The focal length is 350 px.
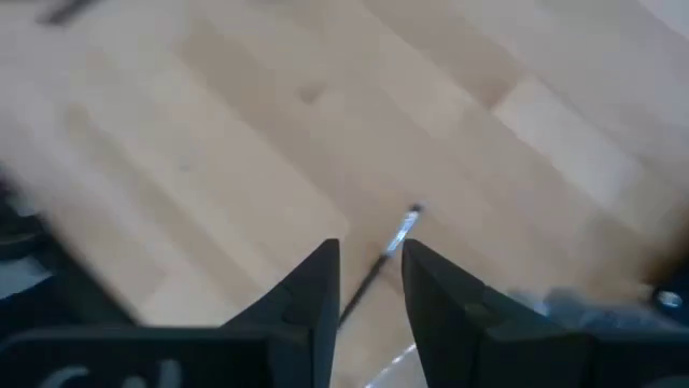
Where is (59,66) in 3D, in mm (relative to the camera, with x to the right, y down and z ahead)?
(-257, -118, 316)

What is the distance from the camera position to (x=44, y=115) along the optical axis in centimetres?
31.6

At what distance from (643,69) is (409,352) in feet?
0.94

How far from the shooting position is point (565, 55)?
0.28 m

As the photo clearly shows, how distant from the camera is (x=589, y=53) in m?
0.27

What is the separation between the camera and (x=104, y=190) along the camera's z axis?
0.31 metres

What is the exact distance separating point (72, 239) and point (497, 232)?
36.9cm

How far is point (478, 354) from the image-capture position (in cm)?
6.1

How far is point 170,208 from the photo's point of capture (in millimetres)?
305

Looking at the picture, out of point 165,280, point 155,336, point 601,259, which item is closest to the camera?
point 155,336

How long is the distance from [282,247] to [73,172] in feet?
0.67

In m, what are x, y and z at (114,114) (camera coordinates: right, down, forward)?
(-0.203, -0.072, 0.312)

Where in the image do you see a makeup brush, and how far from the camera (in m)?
(390, 250), 0.284 m

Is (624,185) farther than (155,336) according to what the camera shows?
Yes

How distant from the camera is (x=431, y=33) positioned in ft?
0.94

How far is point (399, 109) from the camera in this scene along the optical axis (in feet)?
0.94

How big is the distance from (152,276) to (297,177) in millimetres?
156

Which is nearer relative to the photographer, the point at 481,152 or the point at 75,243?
the point at 481,152
